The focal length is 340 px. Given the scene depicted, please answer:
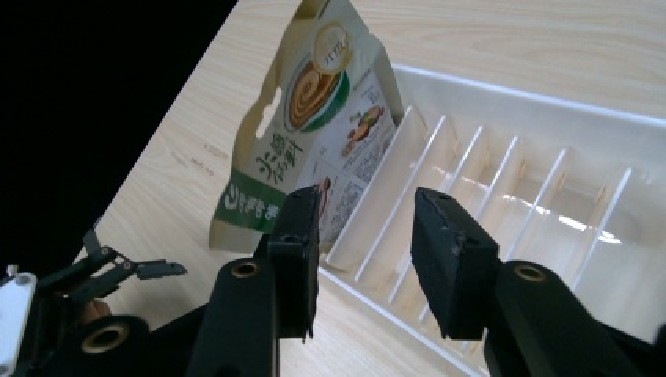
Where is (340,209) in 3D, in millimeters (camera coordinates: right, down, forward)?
(5, 14, 223)

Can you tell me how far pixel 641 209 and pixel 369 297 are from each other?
0.172m

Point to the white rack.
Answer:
(550, 195)

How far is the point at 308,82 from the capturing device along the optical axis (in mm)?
160

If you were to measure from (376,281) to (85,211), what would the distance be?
535 millimetres

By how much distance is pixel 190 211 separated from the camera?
40.3cm

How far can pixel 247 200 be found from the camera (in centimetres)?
15.1

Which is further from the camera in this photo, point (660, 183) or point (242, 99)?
point (242, 99)

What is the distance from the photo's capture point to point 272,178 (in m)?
0.164

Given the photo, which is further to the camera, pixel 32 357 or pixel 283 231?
pixel 32 357

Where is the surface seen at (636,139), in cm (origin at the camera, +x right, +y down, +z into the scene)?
(14.3, -2.3, 15.9)

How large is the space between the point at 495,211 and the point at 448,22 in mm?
194

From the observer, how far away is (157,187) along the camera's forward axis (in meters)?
0.447

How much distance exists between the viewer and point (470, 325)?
7.6cm

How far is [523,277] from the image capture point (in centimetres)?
6.9

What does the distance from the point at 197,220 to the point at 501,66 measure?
13.62 inches

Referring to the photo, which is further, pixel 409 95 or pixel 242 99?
pixel 242 99

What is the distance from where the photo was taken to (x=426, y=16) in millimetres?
334

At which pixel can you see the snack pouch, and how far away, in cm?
(314, 134), 18.0 cm
